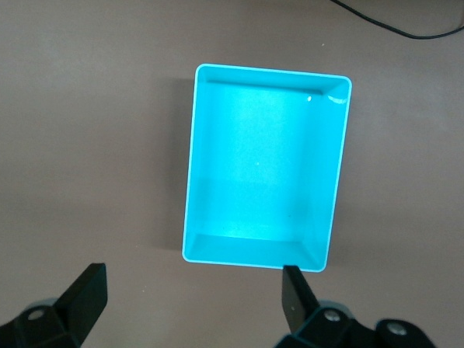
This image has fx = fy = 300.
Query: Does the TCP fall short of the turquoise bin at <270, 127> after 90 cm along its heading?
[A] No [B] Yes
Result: [A] No
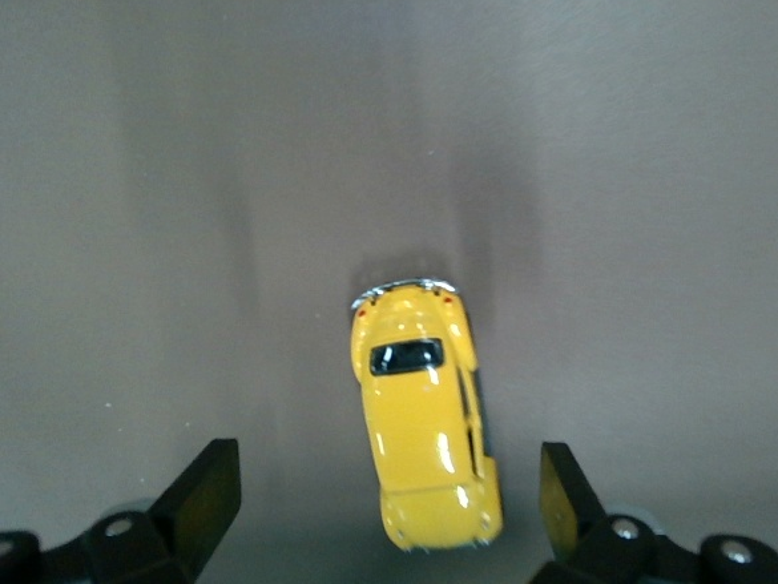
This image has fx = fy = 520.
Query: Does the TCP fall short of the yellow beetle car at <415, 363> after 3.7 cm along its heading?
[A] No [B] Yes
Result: [A] No
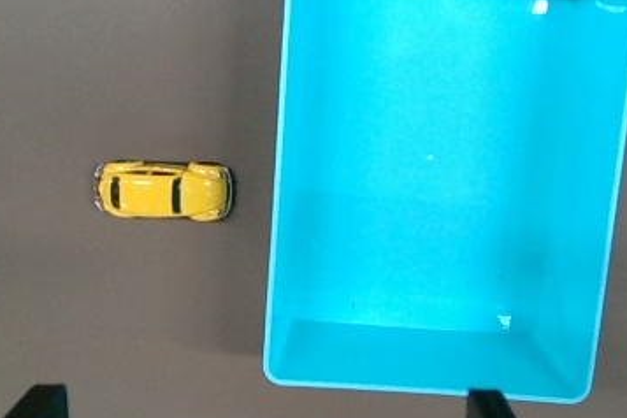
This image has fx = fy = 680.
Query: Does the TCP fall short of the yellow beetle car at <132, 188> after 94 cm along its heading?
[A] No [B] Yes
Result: [A] No
